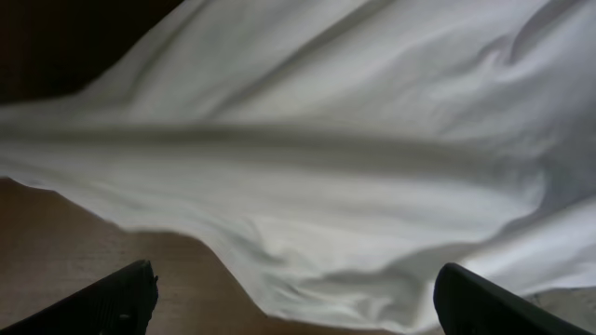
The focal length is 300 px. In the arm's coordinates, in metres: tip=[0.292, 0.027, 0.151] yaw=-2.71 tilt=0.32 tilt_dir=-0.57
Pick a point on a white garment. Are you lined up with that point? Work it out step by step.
White garment: pixel (350, 138)
Spot straight below the gripper: (330, 177)
Offset right in the picture ~ 0.015 m
Offset up in the picture ~ 0.034 m
Picture right, in the arm's axes = (cos(yaw), sin(yaw)) = (cos(-2.71), sin(-2.71)) = (-0.908, -0.418)
Picture up, in the arm's axes = (-sin(yaw), cos(yaw)) = (0.418, -0.908)
Move = offset right * picture right + offset up * picture up = 0.015 * (-0.908, -0.418) + 0.034 * (0.418, -0.908) = (0.001, -0.037) m
Target = tip + move = (0.292, 0.027) + (0.001, -0.037) = (0.293, -0.010) m
Length of the move = sqrt(0.001**2 + (-0.037)**2) = 0.037 m
Lined up (within 0.02 m)? 0.037 >= 0.02, so no
